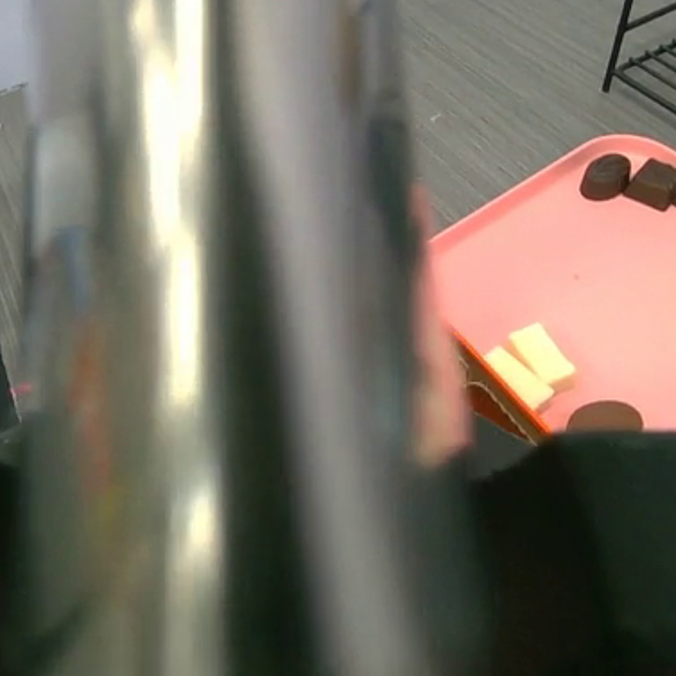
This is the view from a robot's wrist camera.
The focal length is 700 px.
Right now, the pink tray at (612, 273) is 31 cm from the gripper tips.
